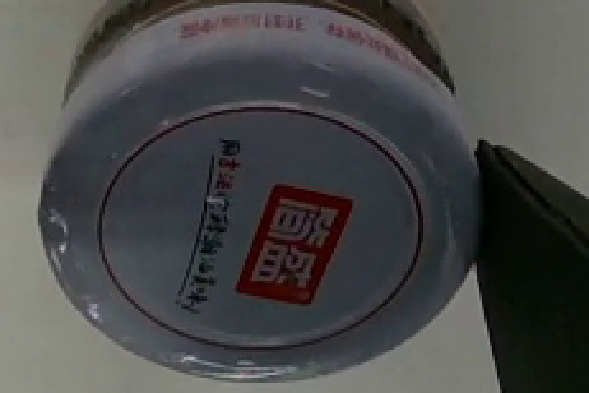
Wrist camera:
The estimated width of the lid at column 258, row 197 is 5.7 centimetres.
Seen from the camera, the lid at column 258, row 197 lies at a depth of 13.0 centimetres.
